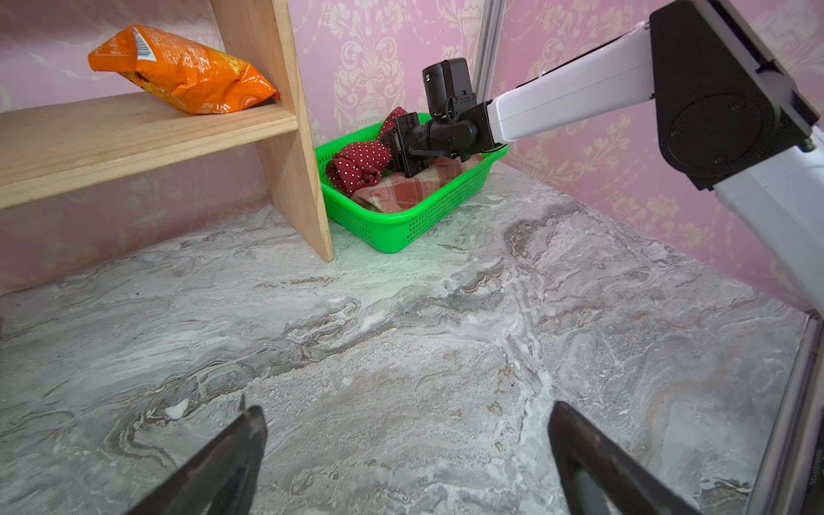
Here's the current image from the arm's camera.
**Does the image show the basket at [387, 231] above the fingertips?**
Yes.

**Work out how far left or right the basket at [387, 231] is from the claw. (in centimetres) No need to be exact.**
3 centimetres left to line up with the basket at [387, 231].

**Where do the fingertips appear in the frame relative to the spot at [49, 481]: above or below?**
The fingertips appear above the spot at [49, 481] in the frame.

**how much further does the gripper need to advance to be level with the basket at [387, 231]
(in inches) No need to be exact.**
Approx. 13 inches.

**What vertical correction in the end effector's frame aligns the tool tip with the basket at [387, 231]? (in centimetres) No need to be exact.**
The up/down move of the end effector in its own frame that lines it up with the basket at [387, 231] is 8 centimetres down.

